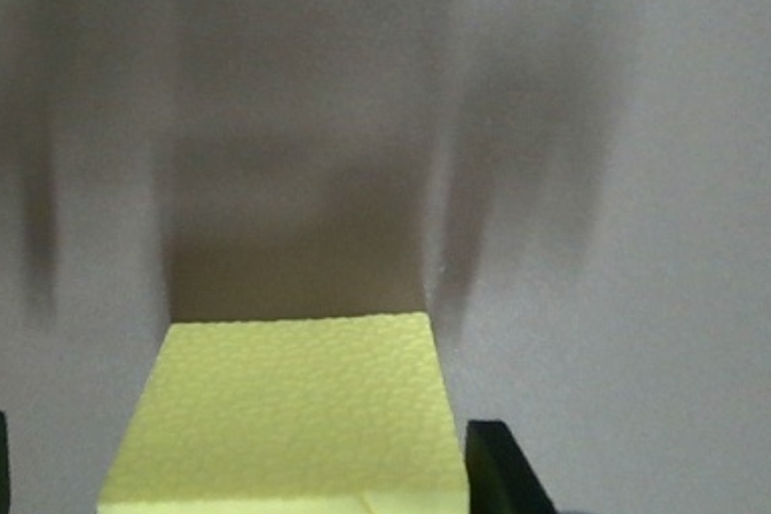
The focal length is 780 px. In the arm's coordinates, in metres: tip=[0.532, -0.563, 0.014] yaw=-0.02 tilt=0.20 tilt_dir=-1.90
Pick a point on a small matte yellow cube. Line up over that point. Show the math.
Small matte yellow cube: at (292, 480)
Where the gripper would land: (238, 459)
Error right in the image ≈ 0.014 m
Error up in the image ≈ 0.021 m, ignoring height (the point only appears below the landing spot because of the viewpoint)
Image right, in the arm's axes = (cos(yaw), sin(yaw)) = (cos(-0.02), sin(-0.02)) = (1.000, -0.020)
Image up, in the arm's axes = (-sin(yaw), cos(yaw)) = (0.020, 1.000)
Move = error right * image right + error up * image up = 0.014 * (1.000, -0.020) + 0.021 * (0.020, 1.000) = (0.014, 0.021) m
Target = tip + move = (0.532, -0.563) + (0.014, 0.021) = (0.546, -0.542) m
Length of the move = sqrt(0.014^2 + 0.021^2) = 0.025 m
Lined up before moving (within 0.02 m)? 0.025 >= 0.02, so no
